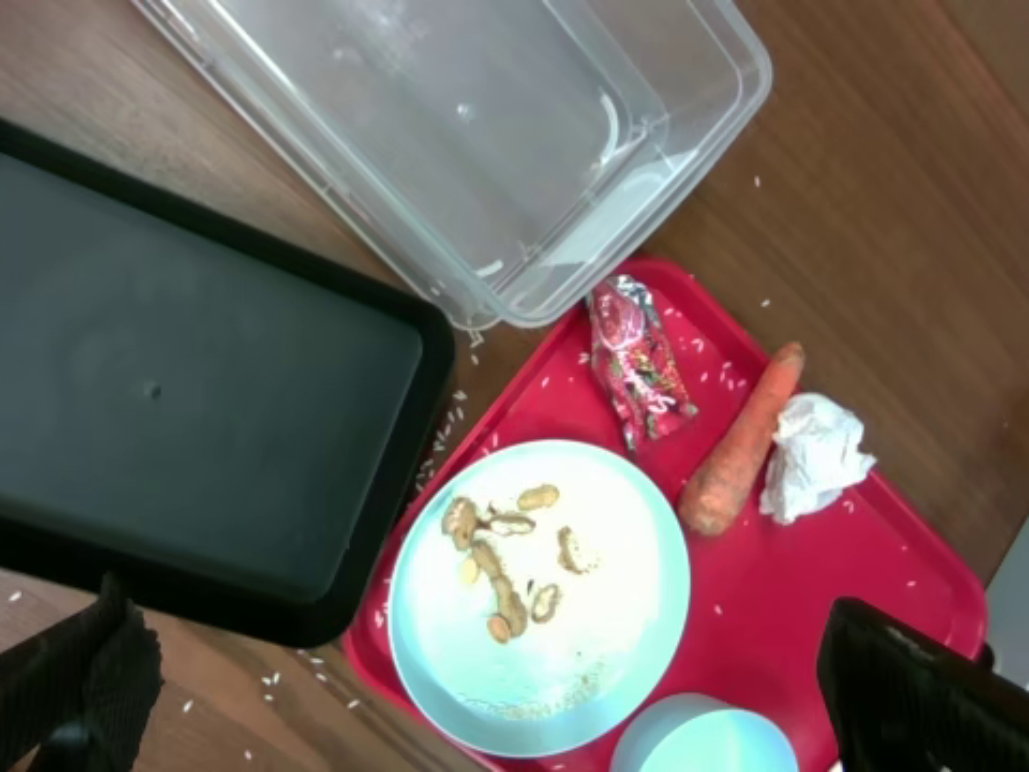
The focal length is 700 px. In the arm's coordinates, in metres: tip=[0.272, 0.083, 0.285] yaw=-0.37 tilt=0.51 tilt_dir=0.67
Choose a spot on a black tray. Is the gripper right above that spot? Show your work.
Black tray: at (127, 395)
Going straight down, the gripper lands at: (337, 434)
Gap right in the image ≈ -0.105 m
Gap up in the image ≈ 0.021 m
Image right, in the arm's axes = (cos(yaw), sin(yaw)) = (cos(-0.37), sin(-0.37)) = (0.932, -0.362)
Image up, in the arm's axes = (-sin(yaw), cos(yaw)) = (0.362, 0.932)
Move = gap right · image right + gap up · image up = -0.105 · (0.932, -0.362) + 0.021 · (0.362, 0.932) = (-0.090, 0.058) m
Target = tip + move = (0.272, 0.083) + (-0.090, 0.058) = (0.182, 0.141) m
Length of the move = √((-0.090)² + 0.058²) = 0.107 m
Lined up (within 0.02 m)? 0.107 ≥ 0.02, so no
